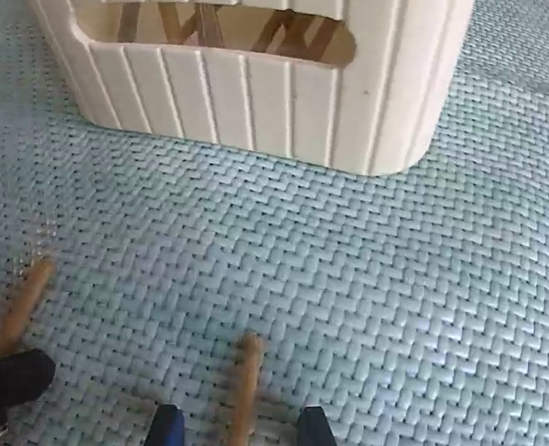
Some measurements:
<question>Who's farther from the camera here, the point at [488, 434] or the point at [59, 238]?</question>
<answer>The point at [59, 238].</answer>
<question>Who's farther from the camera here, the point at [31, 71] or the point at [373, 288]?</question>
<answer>The point at [31, 71].</answer>
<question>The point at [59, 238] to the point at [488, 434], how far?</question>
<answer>~0.169 m.</answer>
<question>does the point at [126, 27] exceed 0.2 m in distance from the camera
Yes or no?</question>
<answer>No.</answer>
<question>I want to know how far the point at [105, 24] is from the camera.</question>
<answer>~0.140 m.</answer>
